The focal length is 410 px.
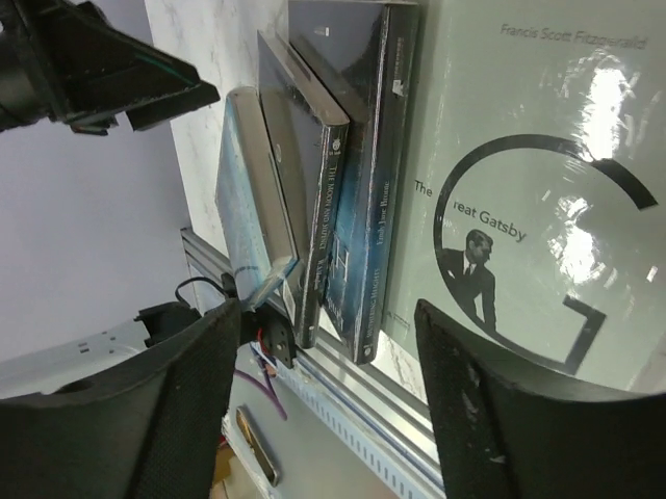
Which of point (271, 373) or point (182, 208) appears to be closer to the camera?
point (271, 373)

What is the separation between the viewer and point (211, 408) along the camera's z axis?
0.362 feet

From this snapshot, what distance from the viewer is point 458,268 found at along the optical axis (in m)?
0.215

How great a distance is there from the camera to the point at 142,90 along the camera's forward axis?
0.860ft

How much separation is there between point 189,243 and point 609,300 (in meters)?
0.717

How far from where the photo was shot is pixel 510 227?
0.184 m

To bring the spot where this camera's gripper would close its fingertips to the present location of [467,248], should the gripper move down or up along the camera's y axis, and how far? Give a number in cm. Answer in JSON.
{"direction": "up", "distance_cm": 2.2}

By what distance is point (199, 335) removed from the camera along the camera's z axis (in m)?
0.107

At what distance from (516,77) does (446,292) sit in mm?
114

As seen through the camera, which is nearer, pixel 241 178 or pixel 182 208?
pixel 241 178

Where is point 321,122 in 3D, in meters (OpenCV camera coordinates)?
(-0.005, -0.069, 0.219)

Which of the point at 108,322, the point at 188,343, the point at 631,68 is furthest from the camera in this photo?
the point at 108,322

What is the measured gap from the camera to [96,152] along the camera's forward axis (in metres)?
0.675

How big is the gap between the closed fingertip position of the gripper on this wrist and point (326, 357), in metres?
0.315

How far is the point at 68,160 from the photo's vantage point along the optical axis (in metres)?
0.654

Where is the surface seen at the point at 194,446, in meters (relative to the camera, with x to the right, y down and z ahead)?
(-0.033, 0.047, 0.097)

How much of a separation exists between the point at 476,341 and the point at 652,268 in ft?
0.295

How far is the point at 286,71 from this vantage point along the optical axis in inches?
10.37

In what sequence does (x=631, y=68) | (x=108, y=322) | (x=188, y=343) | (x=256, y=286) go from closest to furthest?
(x=188, y=343)
(x=631, y=68)
(x=256, y=286)
(x=108, y=322)

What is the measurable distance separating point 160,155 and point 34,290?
312mm

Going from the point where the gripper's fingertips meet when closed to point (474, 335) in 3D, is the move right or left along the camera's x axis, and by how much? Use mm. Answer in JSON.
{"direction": "right", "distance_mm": 40}

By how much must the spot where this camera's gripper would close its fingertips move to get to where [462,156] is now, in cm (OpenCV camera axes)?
(6.4, -6.5, 4.3)

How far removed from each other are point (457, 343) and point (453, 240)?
4.71 inches

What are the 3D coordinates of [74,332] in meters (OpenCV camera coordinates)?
(-0.468, 0.149, 0.735)

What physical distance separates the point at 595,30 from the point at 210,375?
0.165 meters

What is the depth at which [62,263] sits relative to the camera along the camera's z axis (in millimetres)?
691

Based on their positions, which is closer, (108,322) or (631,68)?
(631,68)
